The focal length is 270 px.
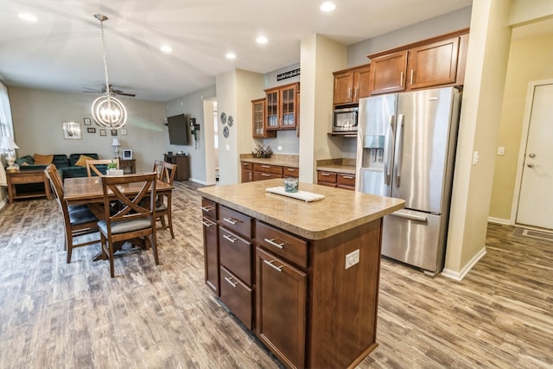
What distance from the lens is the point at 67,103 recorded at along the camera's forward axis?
7543mm

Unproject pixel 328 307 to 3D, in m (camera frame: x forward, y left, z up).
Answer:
(1.31, -0.26, -0.61)

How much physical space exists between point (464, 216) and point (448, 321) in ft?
3.29

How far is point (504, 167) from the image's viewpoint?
4051mm

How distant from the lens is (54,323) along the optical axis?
189 centimetres

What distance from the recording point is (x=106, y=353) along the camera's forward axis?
1.62m

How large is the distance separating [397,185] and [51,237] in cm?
437

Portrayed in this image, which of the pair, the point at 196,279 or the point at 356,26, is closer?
the point at 196,279

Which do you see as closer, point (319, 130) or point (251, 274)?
point (251, 274)

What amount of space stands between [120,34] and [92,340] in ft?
11.7

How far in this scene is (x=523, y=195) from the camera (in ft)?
12.9

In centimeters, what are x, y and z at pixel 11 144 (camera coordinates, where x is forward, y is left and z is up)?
(527, 526, 79)

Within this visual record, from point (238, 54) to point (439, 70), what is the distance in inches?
117

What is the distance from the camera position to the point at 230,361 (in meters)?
1.57

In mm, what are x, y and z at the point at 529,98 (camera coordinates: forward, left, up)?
(3730, -3555, 1203)

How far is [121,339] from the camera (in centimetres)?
175

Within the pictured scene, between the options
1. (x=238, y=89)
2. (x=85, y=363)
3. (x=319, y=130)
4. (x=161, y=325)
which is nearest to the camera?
(x=85, y=363)

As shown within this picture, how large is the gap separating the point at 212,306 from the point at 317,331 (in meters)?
1.11

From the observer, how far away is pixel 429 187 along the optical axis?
8.18 ft

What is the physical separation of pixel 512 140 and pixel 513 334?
131 inches

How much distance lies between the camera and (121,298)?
219 centimetres

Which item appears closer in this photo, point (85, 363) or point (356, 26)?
point (85, 363)

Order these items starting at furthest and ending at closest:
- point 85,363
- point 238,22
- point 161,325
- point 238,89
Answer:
point 238,89, point 238,22, point 161,325, point 85,363
